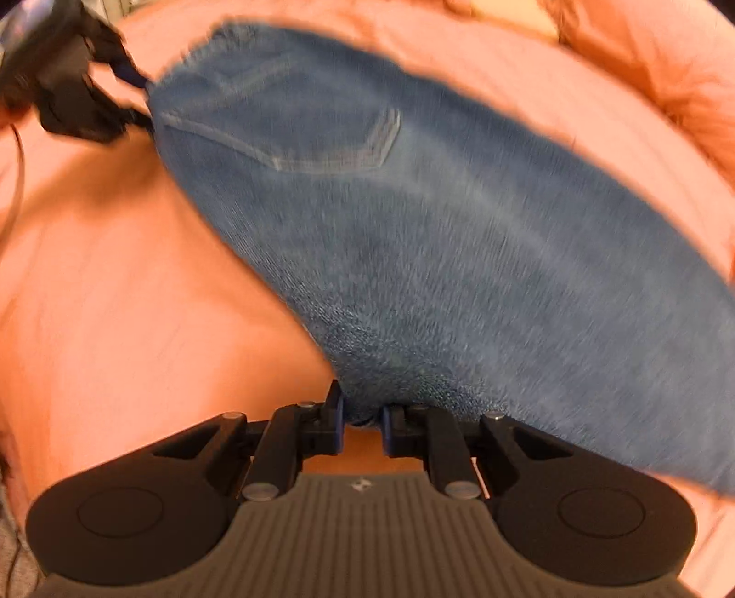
### So how far away from us is the surface at (489, 426) in this picture?
a: 4 centimetres b: 8 centimetres c: 2 centimetres d: 15 centimetres
b

### What's the length of the vector from the surface at (246, 359) to the surface at (480, 39)?
a: 53 centimetres b: 246 centimetres c: 114 centimetres
a

### ok so the surface at (420, 512) and the surface at (480, 39), which one is further away from the camera in this shot
a: the surface at (420, 512) b: the surface at (480, 39)
b

### depth of the surface at (636, 339)
a: 26 centimetres b: 17 centimetres c: 41 centimetres d: 65 centimetres
b

### Could you estimate how far the surface at (156, 341) is from the camera?
a: 18 centimetres b: 4 centimetres c: 9 centimetres d: 2 centimetres
a

### quick check: the surface at (246, 359) or the surface at (462, 468) closer to cam?
a: the surface at (462, 468) b: the surface at (246, 359)
a

### Straight-line distance, the surface at (462, 468) to the surface at (156, 341)?
a: 35 centimetres b: 19 centimetres
b

